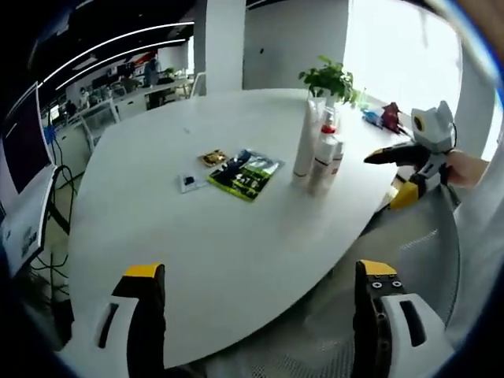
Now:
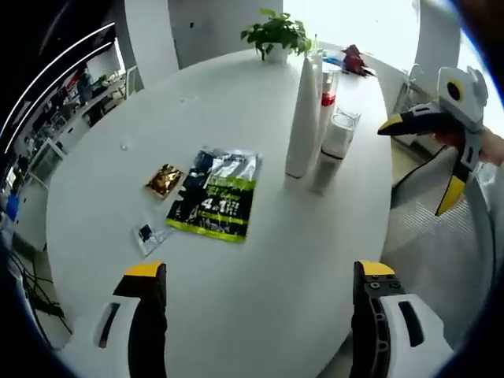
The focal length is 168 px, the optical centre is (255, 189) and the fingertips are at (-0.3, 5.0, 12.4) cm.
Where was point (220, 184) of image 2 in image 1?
[250, 170]
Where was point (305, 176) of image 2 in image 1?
[305, 176]
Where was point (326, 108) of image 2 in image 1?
[325, 134]
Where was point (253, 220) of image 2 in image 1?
[262, 194]
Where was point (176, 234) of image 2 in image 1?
[211, 186]
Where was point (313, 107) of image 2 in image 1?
[310, 129]
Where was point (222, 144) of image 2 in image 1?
[260, 150]
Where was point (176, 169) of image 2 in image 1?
[224, 154]
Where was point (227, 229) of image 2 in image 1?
[246, 193]
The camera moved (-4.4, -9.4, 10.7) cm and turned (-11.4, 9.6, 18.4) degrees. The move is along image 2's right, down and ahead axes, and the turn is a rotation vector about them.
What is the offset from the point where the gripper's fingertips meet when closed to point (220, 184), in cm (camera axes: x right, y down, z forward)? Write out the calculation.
Same point in image 1: (250, 170)
Lens distortion: small
Corrected for the turn = (250, 170) rotated by (11.4, -9.6, -18.4) degrees = (209, 142)
Parallax in y = 142 - 184 = -42 px
Pixels from centre = 142 - 189 = -47 px
Depth = (focal length * move down - pixels from centre * move ahead) / parallax = (168 * (-9.4) - (-47) * 10.7) / (-42) = (-1579.2 - (-502.9)) / (-42) = -1076.3 / (-42) = 25.6 cm
Right of the camera: about -5.5 cm
Down from the camera: about -0.7 cm
Offset = (right, down, depth) - fingertips = (-5.5, -0.7, 25.6) - (-0.3, 5.0, 12.4) = (-5.2, -5.7, 13.2) cm
Between the fingers? no
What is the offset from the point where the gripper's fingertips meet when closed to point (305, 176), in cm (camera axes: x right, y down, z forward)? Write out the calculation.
Same point in image 1: (305, 176)
Lens distortion: small
Corrected for the turn = (305, 176) rotated by (11.4, -9.6, -18.4) degrees = (265, 132)
Parallax in y = 132 - 176 = -44 px
Pixels from centre = 132 - 189 = -57 px
Depth = (focal length * move down - pixels from centre * move ahead) / parallax = (168 * (-9.4) - (-57) * 10.7) / (-44) = (-1579.2 - (-609.9)) / (-44) = -969.3 / (-44) = 22.0 cm
Right of the camera: about 6.8 cm
Down from the camera: about -1.7 cm
Offset = (right, down, depth) - fingertips = (6.8, -1.7, 22.0) - (-0.3, 5.0, 12.4) = (7.1, -6.7, 9.6) cm
Between the fingers? no
